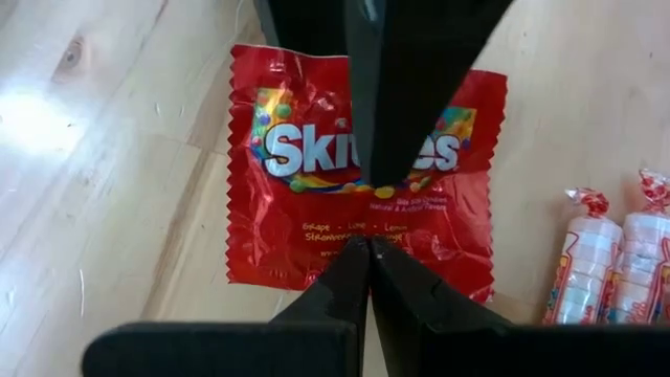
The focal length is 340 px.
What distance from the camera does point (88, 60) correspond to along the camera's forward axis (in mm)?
115

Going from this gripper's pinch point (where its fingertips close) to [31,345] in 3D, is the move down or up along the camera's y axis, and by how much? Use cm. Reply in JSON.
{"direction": "down", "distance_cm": 2.7}

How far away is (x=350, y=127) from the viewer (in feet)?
0.300

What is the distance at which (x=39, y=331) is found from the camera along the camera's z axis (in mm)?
101

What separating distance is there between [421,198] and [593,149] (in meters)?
0.052

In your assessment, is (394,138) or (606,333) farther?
(394,138)

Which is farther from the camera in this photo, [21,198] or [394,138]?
[21,198]

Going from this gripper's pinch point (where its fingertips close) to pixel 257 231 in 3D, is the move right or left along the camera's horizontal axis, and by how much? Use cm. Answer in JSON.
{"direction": "left", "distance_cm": 3.3}

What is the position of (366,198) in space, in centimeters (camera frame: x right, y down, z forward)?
(0.8, 0.2, 9.3)

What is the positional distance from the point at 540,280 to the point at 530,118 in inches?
1.80

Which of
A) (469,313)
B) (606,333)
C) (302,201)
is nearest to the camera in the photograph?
(606,333)

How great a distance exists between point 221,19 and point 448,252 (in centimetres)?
10.4

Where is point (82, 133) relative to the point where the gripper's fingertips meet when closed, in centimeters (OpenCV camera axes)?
(-9.5, -3.8, 0.1)

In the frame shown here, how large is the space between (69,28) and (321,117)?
102mm

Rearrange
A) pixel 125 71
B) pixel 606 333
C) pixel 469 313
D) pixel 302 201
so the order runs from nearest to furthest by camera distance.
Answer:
pixel 606 333 → pixel 469 313 → pixel 302 201 → pixel 125 71

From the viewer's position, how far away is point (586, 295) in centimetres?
8.0

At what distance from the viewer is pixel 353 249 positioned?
0.093 meters

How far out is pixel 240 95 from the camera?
0.092 metres

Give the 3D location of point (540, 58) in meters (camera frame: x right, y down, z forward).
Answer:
(0.061, -0.040, 0.101)

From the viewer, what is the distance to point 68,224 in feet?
0.348

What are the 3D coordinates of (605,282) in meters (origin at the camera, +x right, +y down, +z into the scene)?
(0.064, 0.022, 0.080)

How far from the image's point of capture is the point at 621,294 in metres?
0.078

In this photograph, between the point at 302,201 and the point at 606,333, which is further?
the point at 302,201

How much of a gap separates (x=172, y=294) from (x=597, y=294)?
11.2 centimetres

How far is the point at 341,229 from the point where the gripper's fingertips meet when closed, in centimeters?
2.0

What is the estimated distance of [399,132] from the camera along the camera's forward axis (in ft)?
0.228
